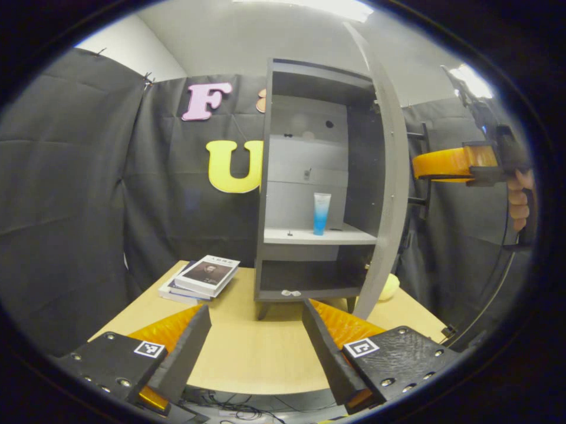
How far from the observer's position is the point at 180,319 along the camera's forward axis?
0.332ft

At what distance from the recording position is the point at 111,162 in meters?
0.663

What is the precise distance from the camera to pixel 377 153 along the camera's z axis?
58.4 cm

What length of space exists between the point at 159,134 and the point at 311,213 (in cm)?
100.3

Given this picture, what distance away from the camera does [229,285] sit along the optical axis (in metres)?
0.782

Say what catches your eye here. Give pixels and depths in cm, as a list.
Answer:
- wooden table (244, 354): 39.3 cm
- grey cabinet (265, 176): 46.5 cm

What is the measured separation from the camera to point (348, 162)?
0.827 meters

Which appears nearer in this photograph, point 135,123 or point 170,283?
point 170,283

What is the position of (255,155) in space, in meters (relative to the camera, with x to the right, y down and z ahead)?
(-0.139, -0.342, 0.957)

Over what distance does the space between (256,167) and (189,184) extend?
378 millimetres

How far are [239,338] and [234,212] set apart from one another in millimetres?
690

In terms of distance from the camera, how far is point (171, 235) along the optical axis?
0.911 metres

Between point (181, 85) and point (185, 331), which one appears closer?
point (185, 331)

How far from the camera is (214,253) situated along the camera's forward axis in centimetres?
97.1

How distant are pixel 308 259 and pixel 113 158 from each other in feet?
3.933

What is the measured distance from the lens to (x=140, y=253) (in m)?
0.840

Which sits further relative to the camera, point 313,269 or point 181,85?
point 181,85

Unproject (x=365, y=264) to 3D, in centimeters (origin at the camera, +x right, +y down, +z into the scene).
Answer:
(29.8, 20.7, 60.2)
